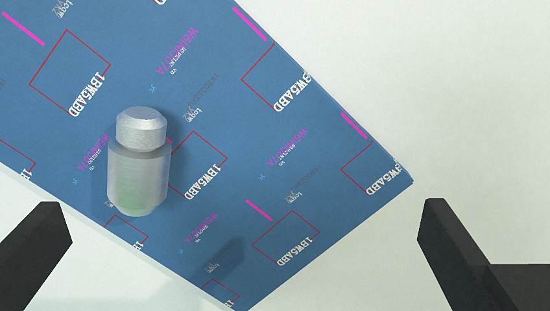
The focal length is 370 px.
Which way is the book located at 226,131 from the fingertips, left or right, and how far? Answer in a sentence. I need to move sideways to line up with the book located at 226,131, and the move is 1.3 centimetres left.
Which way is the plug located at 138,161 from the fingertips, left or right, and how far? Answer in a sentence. I need to move sideways to line up with the plug located at 138,161, and the move is 4.3 centimetres left.
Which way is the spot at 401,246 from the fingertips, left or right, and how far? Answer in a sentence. I need to move sideways to line up with the spot at 401,246, and the move is 7.9 centimetres right.
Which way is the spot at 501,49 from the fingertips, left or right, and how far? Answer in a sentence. I need to move sideways to line up with the spot at 501,49, and the move is 10.5 centimetres right.
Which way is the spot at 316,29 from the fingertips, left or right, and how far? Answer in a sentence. I need to move sideways to line up with the spot at 316,29, and the move is 2.6 centimetres right.
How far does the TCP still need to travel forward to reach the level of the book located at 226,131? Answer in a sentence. The approach-axis offset between the TCP and the book located at 226,131 is 6.5 centimetres.
